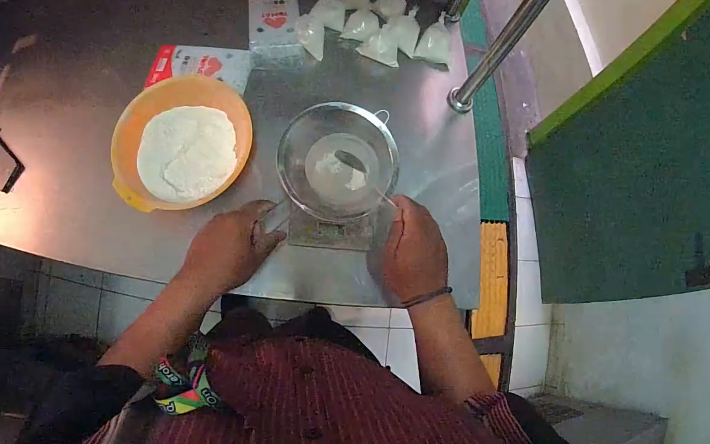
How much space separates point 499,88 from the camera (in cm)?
167.7

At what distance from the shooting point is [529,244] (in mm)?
1514

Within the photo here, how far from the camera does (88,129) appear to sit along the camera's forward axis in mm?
578

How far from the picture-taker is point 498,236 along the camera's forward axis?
1519 millimetres

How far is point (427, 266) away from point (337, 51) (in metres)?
0.48

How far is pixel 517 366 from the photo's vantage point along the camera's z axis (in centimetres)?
140.8

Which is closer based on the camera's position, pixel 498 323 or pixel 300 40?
pixel 300 40

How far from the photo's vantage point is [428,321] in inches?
17.42

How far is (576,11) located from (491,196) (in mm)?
976

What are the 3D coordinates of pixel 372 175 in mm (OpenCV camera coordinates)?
(27, -71, 567)

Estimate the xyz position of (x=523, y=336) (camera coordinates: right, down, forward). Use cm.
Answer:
(73.7, 50.4, 143.6)

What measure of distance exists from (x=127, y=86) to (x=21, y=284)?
3.323 ft

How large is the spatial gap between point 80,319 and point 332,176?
1.32 metres

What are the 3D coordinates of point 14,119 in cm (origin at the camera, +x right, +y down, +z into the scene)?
(-74.7, -20.8, 53.7)

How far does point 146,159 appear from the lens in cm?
52.5

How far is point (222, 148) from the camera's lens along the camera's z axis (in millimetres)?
609

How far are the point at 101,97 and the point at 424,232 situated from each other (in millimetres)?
654

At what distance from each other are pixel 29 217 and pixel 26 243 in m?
0.06

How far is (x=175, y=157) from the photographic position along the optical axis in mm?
554
